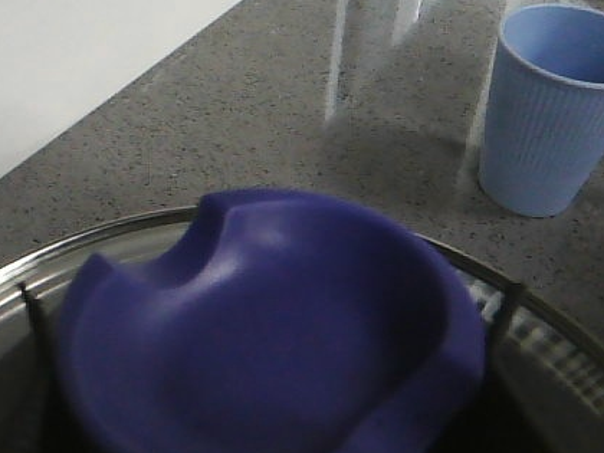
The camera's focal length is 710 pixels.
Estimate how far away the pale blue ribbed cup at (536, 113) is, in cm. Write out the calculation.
Physical span ~ 12.1 cm
Edge pixels: (486, 191), (602, 13)
Span in pixels = sqrt((602 - 486)**2 + (191 - 13)**2) = 212 px
Depth = focal length * physical span / span in pixels = 710 * 12.1 / 212 = 40.5 cm
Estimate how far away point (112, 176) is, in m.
0.429
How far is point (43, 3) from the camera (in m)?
0.402
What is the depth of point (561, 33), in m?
0.414
